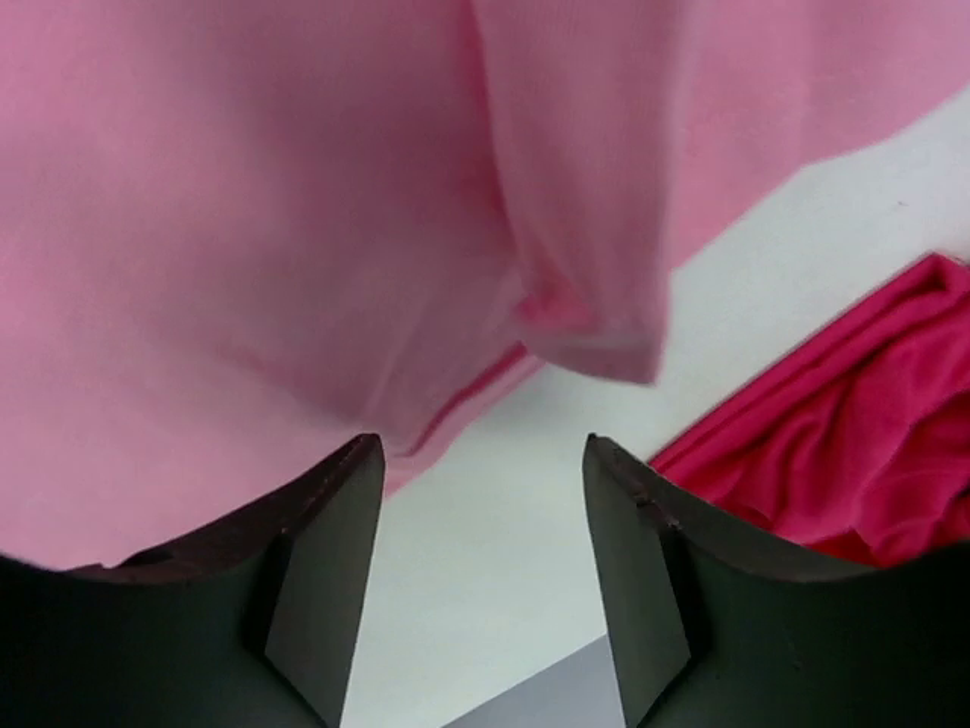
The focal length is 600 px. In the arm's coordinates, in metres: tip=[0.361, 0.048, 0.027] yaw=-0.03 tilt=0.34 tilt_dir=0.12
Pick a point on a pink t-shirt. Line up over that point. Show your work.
Pink t-shirt: pixel (297, 223)
Spot straight below the gripper: (454, 383)
Error right in the picture ≈ -0.029 m
Error up in the picture ≈ 0.057 m
Picture right, in the arm's axes = (cos(yaw), sin(yaw)) = (cos(-0.03), sin(-0.03)) = (1.000, -0.030)
Picture up, in the arm's axes = (-sin(yaw), cos(yaw)) = (0.030, 1.000)
Move = error right · picture right + error up · picture up = -0.029 · (1.000, -0.030) + 0.057 · (0.030, 1.000) = (-0.027, 0.058) m
Goal = tip + move = (0.361, 0.048) + (-0.027, 0.058) = (0.334, 0.106) m
Length of the move = √((-0.027)² + 0.058²) = 0.064 m
Lined up to begin with (within 0.02 m)? 0.064 ≥ 0.02, so no
